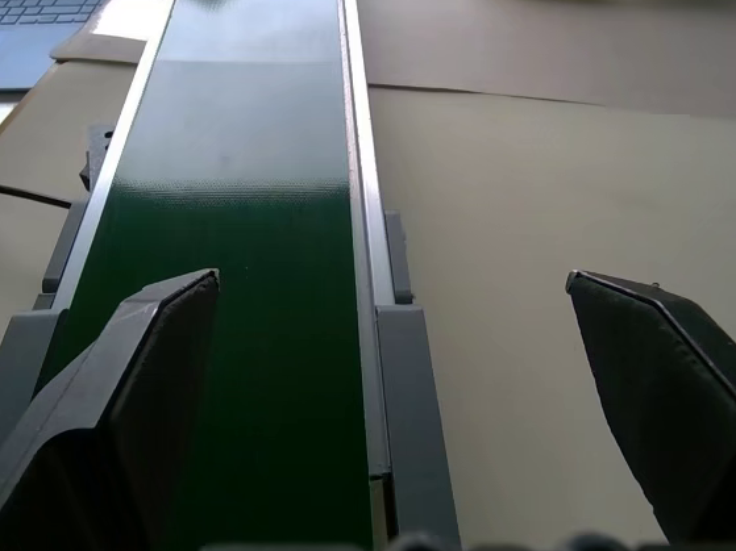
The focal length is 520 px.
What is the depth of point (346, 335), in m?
0.141
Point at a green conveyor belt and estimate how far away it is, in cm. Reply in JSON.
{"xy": [231, 183], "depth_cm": 17.6}
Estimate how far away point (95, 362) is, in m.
0.067
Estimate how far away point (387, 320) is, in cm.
14.0
